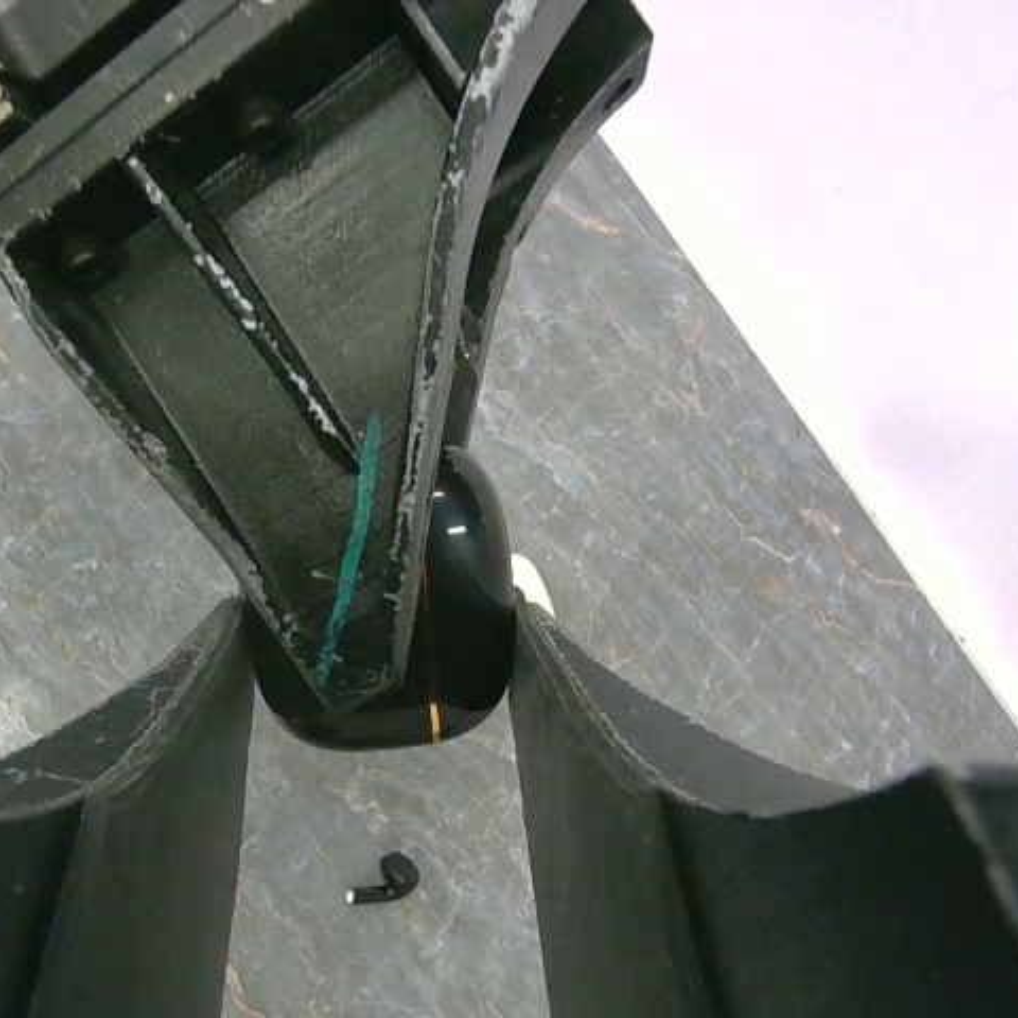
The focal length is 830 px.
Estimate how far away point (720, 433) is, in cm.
58.0
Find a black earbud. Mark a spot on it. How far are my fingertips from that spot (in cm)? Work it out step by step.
Where the fingertips would meet: pixel (386, 626), depth ≈ 14.9 cm
Black earbud: pixel (397, 870), depth ≈ 35.2 cm
Ahead = object depth − fingertip depth = 35.2 − 14.9 = 20.3 cm
Right of the fingertips ≈ 0.2 cm
Down from the fingertips ≈ 13.3 cm
Total distance = √(ahead² + right² + down²) = √(20.3² + 0.2² + 13.3²) = 24.3 cm
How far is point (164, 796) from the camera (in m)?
0.083
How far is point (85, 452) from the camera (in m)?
0.388
